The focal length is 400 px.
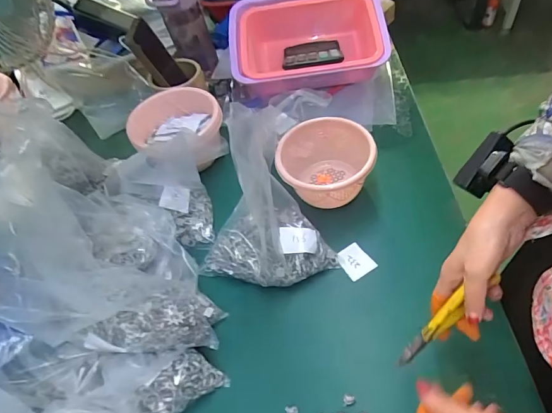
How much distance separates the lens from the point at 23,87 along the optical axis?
35.72 inches

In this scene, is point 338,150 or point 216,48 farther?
point 216,48

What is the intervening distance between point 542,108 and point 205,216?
1.596ft

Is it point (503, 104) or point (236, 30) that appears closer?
point (236, 30)

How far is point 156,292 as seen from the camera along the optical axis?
50.1 centimetres

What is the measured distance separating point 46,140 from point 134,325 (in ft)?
1.115

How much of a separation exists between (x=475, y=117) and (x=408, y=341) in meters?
1.591

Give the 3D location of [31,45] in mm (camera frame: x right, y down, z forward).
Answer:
(-447, -302, 800)

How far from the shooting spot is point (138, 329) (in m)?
0.472

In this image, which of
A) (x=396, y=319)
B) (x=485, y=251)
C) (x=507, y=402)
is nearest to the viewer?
(x=485, y=251)

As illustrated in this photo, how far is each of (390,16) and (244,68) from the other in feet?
1.300

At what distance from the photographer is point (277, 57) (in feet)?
3.090

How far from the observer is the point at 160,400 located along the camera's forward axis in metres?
0.466

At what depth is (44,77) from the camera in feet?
2.865

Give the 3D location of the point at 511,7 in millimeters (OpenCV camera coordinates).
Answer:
(1388, -1174, 2137)

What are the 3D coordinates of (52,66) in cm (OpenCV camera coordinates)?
(-44.9, -28.8, 87.5)

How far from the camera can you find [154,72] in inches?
29.27

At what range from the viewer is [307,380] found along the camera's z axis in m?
0.482

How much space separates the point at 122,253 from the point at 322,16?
2.090 ft

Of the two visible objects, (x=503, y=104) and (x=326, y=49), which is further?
(x=503, y=104)

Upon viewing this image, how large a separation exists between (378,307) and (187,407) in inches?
10.39

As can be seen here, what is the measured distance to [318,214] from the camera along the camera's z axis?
0.628m

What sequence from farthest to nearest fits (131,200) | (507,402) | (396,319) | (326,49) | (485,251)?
(326,49)
(131,200)
(396,319)
(507,402)
(485,251)
